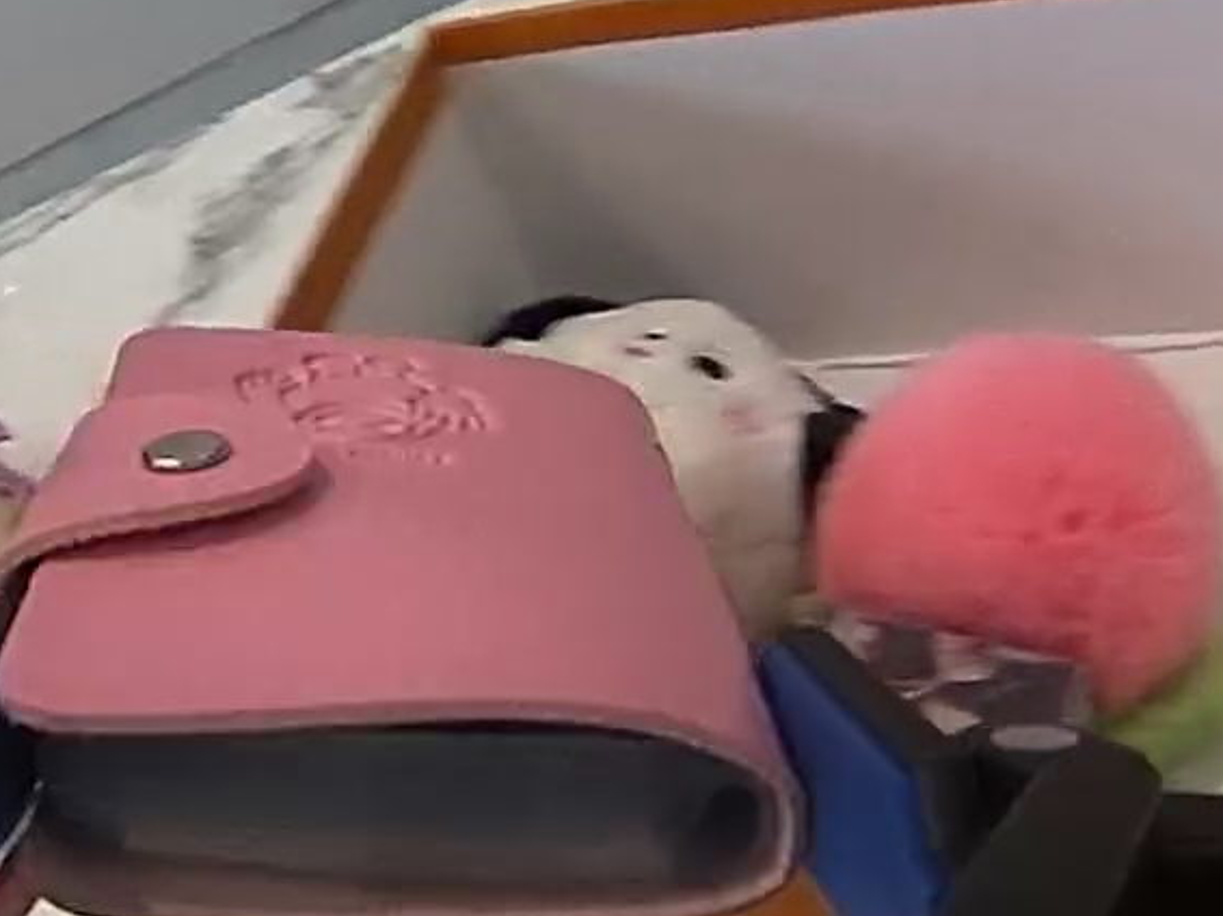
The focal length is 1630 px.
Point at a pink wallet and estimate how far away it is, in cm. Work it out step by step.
Location: (370, 638)
Endpoints: (15, 615), (746, 655)
Size in the image = sqrt((746 - 15)^2 + (655 - 615)^2) = 732 px
Real size: about 5.9 cm
Distance = focal length * real size / size in the image = 1630 * 5.9 / 732 = 13.1 cm
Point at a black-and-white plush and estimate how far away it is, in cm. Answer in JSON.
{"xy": [742, 424], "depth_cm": 33.2}
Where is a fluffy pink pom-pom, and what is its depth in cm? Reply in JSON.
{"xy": [1031, 502], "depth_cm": 27.2}
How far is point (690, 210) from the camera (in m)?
0.384
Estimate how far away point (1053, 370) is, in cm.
28.8
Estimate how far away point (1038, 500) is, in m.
0.272
